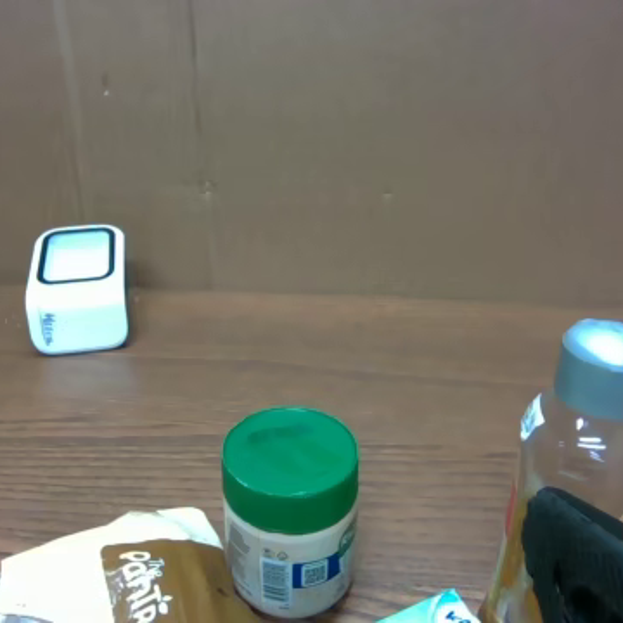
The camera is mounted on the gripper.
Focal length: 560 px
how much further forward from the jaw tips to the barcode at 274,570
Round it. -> About 11 cm.
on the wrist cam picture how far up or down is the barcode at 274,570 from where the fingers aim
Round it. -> Down 14 cm.
